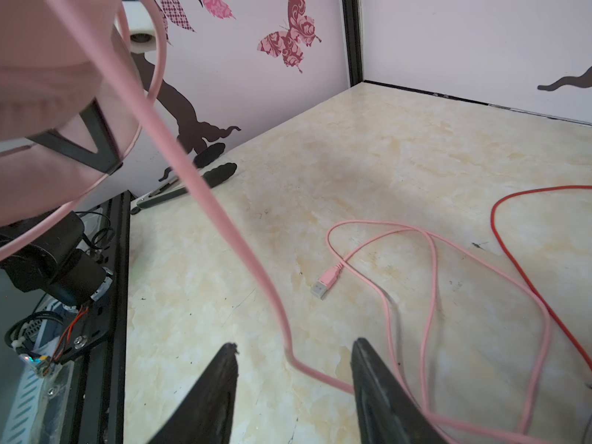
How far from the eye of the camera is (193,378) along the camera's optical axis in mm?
271

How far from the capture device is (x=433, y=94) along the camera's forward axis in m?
0.596

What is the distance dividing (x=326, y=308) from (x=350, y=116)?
1.510ft

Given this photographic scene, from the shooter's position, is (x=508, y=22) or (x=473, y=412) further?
(x=508, y=22)

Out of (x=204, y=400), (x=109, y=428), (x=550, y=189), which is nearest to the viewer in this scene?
(x=204, y=400)

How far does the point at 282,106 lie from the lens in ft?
2.356

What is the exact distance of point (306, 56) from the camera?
682mm

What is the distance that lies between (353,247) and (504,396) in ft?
0.602

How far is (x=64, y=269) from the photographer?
0.337m

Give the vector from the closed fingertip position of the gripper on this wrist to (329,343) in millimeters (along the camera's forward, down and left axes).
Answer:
(162, 69, -36)

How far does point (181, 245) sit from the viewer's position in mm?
425

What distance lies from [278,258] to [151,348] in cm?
18.5

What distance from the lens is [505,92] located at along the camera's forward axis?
1.558 feet

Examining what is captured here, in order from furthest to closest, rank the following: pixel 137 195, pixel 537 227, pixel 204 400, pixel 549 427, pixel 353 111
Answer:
pixel 137 195 → pixel 353 111 → pixel 537 227 → pixel 549 427 → pixel 204 400

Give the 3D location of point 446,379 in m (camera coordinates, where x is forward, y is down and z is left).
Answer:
(0.216, 0.123, -0.126)

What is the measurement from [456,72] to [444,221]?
1.322ft

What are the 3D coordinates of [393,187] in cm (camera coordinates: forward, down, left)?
(38.9, -5.1, -15.3)

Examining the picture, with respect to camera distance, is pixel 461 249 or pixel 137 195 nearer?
pixel 461 249

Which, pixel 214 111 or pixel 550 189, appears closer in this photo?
pixel 550 189

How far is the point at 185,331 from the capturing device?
12.29 inches

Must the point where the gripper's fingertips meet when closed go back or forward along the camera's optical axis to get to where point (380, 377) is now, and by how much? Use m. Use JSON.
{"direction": "back", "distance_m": 0.023}

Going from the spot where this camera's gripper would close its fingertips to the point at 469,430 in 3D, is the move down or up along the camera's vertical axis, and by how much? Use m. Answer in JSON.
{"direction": "down", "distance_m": 0.096}

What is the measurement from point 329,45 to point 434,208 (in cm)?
59.1

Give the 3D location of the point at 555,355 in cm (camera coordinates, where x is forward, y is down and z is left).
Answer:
(20.9, 10.1, -21.0)

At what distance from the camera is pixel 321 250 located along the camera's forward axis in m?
0.342

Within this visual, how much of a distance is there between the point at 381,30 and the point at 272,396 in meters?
0.779

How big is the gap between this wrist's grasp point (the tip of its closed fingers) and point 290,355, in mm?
180
